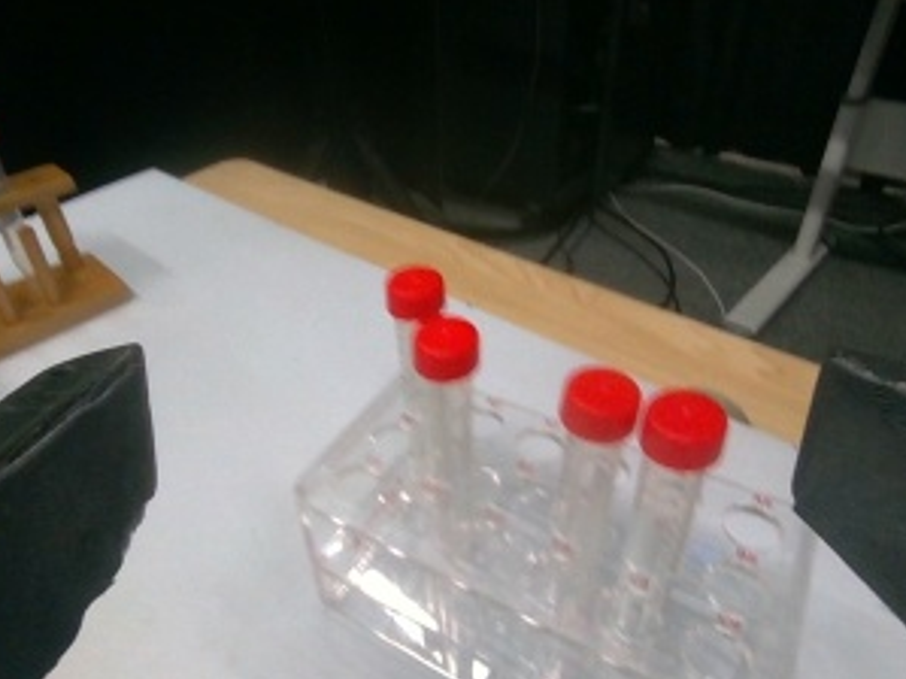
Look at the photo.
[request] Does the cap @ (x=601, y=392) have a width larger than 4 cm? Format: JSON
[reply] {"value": false}
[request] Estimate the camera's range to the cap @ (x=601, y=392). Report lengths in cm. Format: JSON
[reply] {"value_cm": 17.5}
